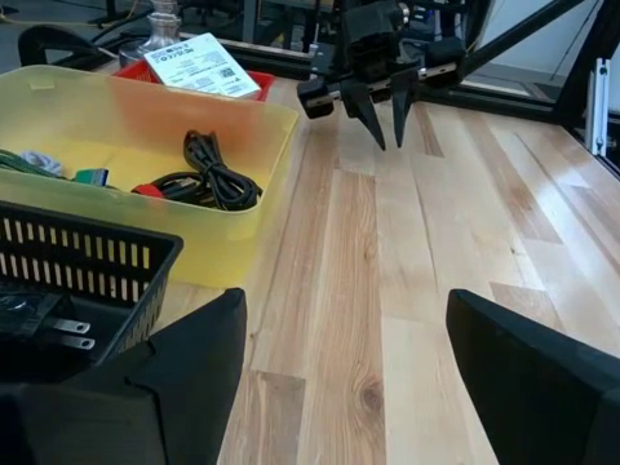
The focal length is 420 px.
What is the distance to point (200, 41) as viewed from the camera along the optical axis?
48.7 centimetres

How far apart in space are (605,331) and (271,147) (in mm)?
309

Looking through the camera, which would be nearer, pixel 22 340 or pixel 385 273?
pixel 22 340

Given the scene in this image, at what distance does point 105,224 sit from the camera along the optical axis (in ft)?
0.766

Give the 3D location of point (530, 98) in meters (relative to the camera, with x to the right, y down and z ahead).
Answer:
(0.386, -0.234, 0.727)

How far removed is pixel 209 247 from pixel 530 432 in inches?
8.24

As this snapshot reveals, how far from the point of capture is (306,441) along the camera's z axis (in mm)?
204

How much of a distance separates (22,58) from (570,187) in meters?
0.740

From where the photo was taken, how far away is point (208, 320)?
8.5 centimetres

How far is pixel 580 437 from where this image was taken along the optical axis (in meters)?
0.061

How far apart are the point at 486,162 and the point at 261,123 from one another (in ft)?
0.969

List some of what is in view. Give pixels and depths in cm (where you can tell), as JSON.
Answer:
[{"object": "yellow tray", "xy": [220, 246], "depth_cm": 25.4}, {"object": "black cord", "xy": [207, 181]}, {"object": "white labelled packet", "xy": [200, 65], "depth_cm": 46.4}, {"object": "black plug", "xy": [20, 317], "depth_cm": 20.1}]

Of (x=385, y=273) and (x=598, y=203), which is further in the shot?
(x=598, y=203)

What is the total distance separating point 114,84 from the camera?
39.1 cm

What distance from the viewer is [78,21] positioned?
11.688 feet

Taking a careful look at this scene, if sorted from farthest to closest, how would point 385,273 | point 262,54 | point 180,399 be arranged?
1. point 262,54
2. point 385,273
3. point 180,399

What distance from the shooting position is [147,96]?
15.50 inches

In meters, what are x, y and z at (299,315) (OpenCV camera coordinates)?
(-0.007, 0.054, 0.271)
